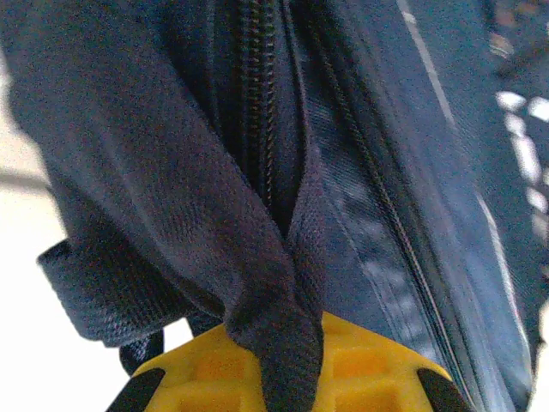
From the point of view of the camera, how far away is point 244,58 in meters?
0.076

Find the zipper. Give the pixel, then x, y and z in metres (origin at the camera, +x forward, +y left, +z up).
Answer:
(258,103), at (0.078, 0.003, 0.024)

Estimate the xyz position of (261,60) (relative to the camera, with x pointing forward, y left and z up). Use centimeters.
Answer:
(7.6, 0.3, 3.3)

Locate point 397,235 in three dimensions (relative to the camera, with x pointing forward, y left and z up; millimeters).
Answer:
(153, -56, -12)

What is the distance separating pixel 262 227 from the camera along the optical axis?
68mm

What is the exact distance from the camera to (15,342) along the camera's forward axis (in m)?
0.125

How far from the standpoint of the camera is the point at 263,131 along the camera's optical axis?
79 mm

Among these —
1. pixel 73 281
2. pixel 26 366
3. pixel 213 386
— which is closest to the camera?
pixel 213 386

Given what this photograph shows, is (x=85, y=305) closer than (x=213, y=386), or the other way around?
(x=213, y=386)

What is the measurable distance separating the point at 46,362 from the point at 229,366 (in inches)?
4.18

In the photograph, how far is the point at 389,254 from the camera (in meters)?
0.154

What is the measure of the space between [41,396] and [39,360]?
0.045ft

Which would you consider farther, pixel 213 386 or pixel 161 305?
pixel 161 305

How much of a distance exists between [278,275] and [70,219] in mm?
54

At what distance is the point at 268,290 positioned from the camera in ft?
0.214

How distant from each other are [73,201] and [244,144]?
0.145ft

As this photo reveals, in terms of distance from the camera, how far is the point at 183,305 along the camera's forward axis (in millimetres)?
84

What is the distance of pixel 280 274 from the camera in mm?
66
